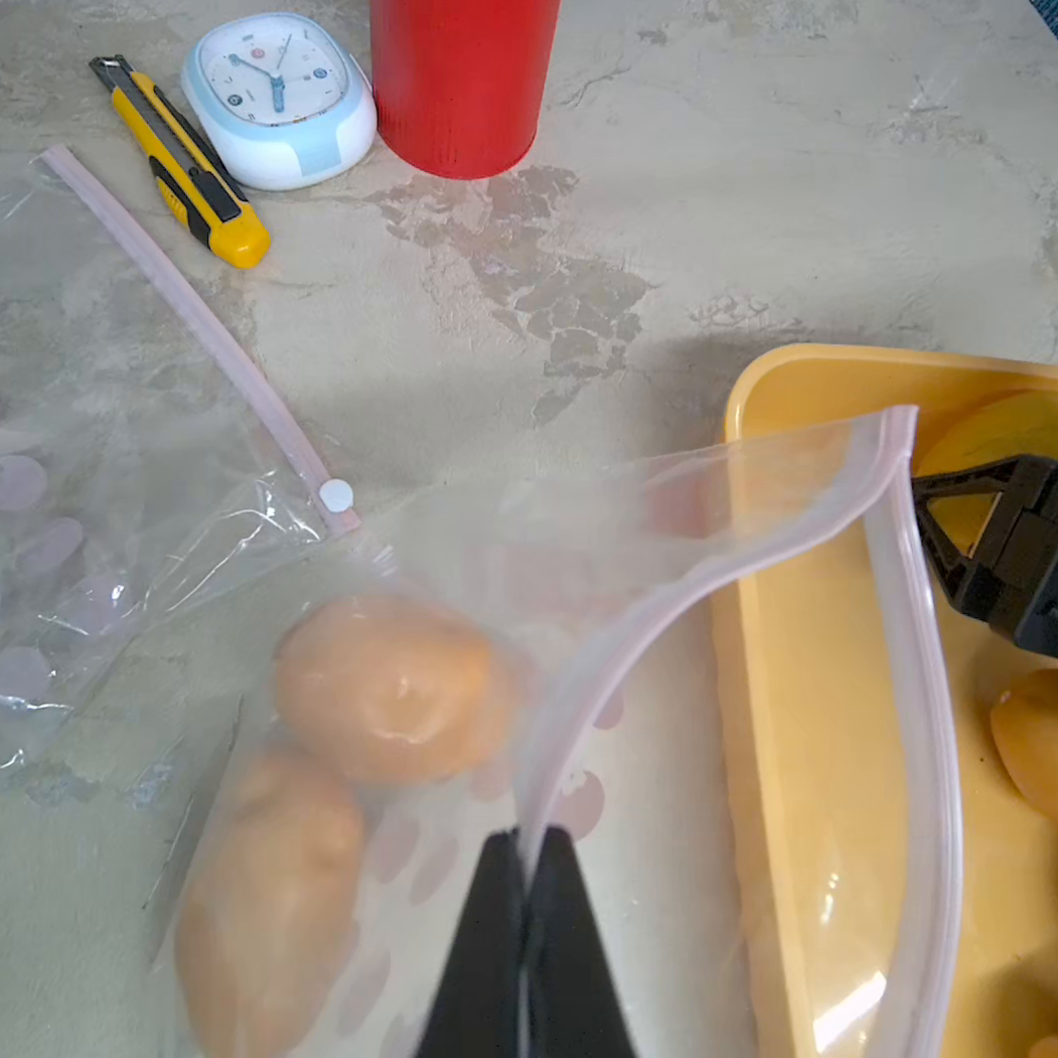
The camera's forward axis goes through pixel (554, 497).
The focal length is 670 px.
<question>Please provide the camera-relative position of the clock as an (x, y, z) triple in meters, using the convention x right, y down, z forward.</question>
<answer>(-0.144, -0.214, 0.385)</answer>
